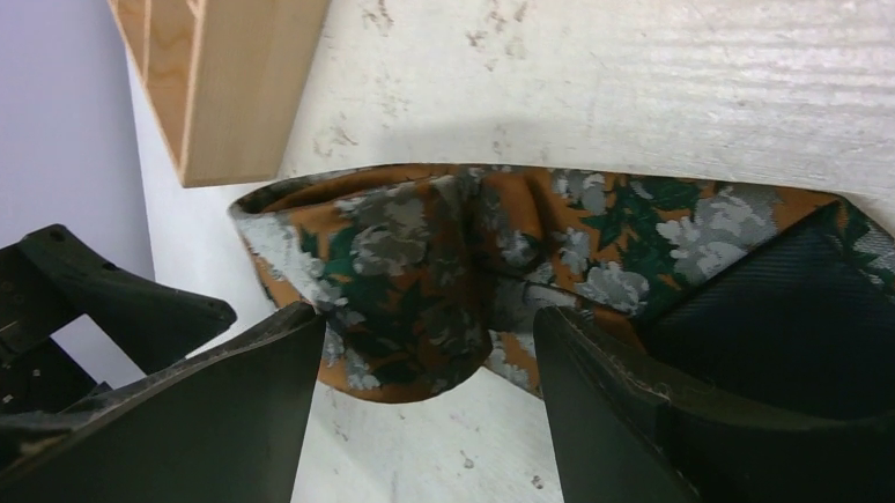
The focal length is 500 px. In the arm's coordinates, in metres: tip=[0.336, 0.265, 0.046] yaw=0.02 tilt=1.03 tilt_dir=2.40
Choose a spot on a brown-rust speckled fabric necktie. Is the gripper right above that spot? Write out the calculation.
Brown-rust speckled fabric necktie: pixel (428, 251)
Going straight down, the gripper lands at: (426, 312)
Offset right in the image ≈ 0.005 m
Offset up in the image ≈ 0.021 m
Image right, in the arm's axes = (cos(yaw), sin(yaw)) = (cos(0.02), sin(0.02)) = (1.000, 0.020)
Image up, in the arm's axes = (-sin(yaw), cos(yaw)) = (-0.020, 1.000)
Move = offset right × image right + offset up × image up = 0.005 × (1.000, 0.020) + 0.021 × (-0.020, 1.000) = (0.005, 0.021) m
Target = tip + move = (0.336, 0.265) + (0.005, 0.021) = (0.341, 0.286) m
Distance to move = √(0.005² + 0.021²) = 0.022 m
Lined up (within 0.02 m)? 0.022 ≥ 0.02, so no
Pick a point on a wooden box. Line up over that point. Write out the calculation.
Wooden box: pixel (221, 31)
Going straight down, the gripper lands at: (426, 312)
Offset right in the image ≈ -0.123 m
Offset up in the image ≈ 0.093 m
Image right, in the arm's axes = (cos(yaw), sin(yaw)) = (cos(0.02), sin(0.02)) = (1.000, 0.020)
Image up, in the arm's axes = (-sin(yaw), cos(yaw)) = (-0.020, 1.000)
Move = offset right × image right + offset up × image up = -0.123 × (1.000, 0.020) + 0.093 × (-0.020, 1.000) = (-0.125, 0.091) m
Target = tip + move = (0.336, 0.265) + (-0.125, 0.091) = (0.211, 0.356) m
Distance to move = √((-0.125)² + 0.091²) = 0.155 m
Lined up before moving (within 0.02 m)? 0.155 ≥ 0.02, so no
